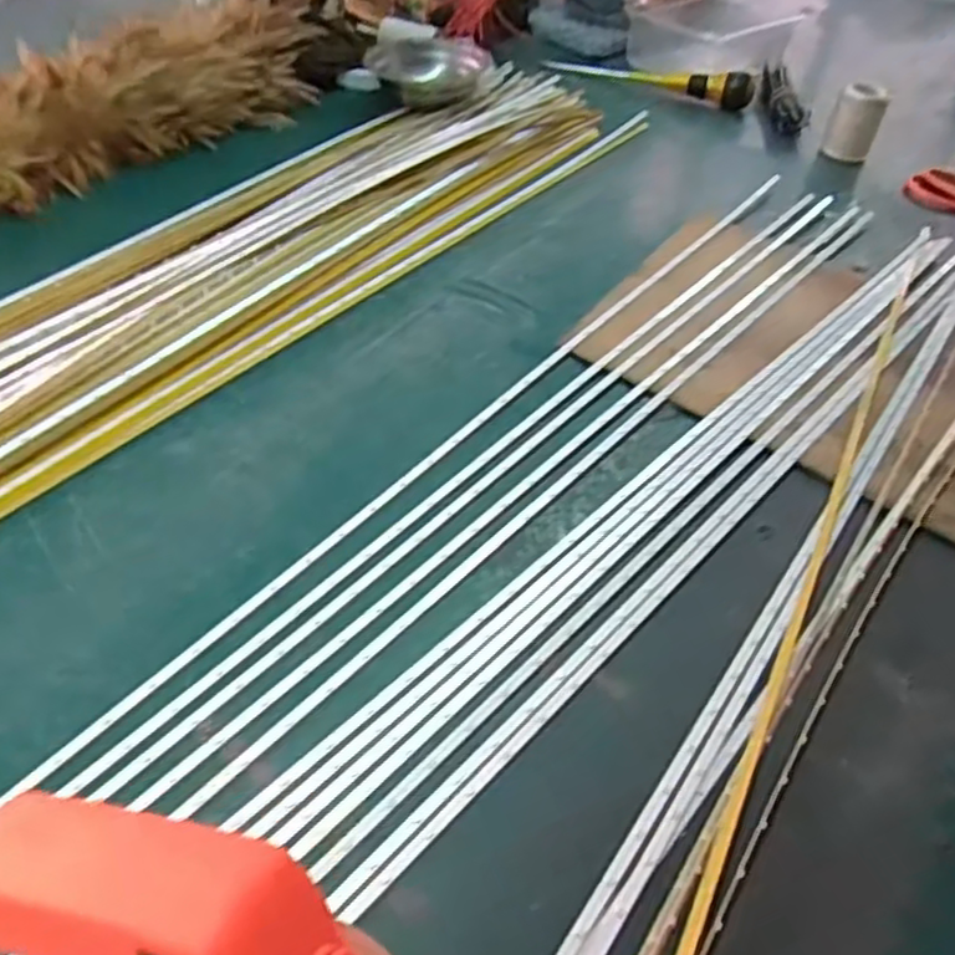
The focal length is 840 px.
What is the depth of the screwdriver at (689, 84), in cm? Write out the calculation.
Edge pixels: (548, 69), (757, 80)
Actual size across the line of sight ≈ 22.6 cm
Apparent size = √((757 - 548)² + (80 - 69)²) = 209 px
Distance from the camera = focal length · actual size / apparent size = 840 · 22.6 / 209 = 90.8 cm
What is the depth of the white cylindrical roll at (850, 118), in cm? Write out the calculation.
Edge pixels: (871, 83), (838, 162)
Actual size across the line of sight ≈ 8.4 cm
Apparent size = √((871 - 838)² + (162 - 83)²) = 86 px
Distance from the camera = focal length · actual size / apparent size = 840 · 8.4 / 86 = 82.0 cm
